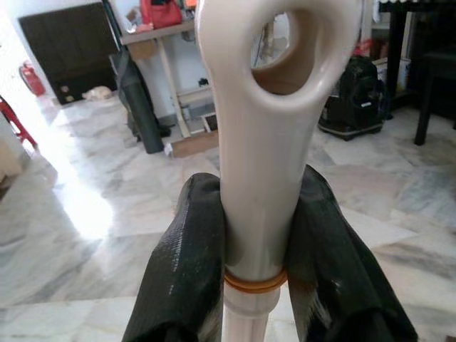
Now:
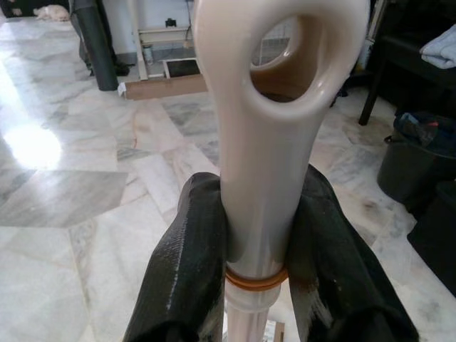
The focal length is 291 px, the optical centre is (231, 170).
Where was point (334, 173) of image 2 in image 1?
[404, 202]
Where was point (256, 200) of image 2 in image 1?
moved
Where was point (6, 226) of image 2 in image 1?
[82, 300]
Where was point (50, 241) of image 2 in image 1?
[125, 311]
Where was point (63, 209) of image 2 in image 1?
[132, 276]
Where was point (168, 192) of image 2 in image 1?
hidden
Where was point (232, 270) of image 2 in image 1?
on the gripper
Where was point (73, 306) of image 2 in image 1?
out of view
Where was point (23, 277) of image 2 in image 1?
out of view
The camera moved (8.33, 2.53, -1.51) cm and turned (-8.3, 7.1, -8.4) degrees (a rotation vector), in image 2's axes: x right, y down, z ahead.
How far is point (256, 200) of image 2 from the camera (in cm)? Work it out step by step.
In image 1: it moved, so can't triangulate
Estimated depth ≈ 6.9 cm
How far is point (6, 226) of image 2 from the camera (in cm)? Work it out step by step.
In image 1: (82, 300)
Lens distortion: small
Corrected for the turn = (82, 300) rotated by (8.3, -7.1, 8.4) degrees = (27, 234)
Disparity in x = 27 - 6 = 21 px
Pixels from centre = 27 - 231 = -204 px
Depth = (focal length * move right - pixels from centre * move ahead) / disparity = (291 * 8.33 - (-204) * (-1.51)) / 21 = (2424.03 - 308.04) / 21 = 2115.99 / 21 = 100.8 cm
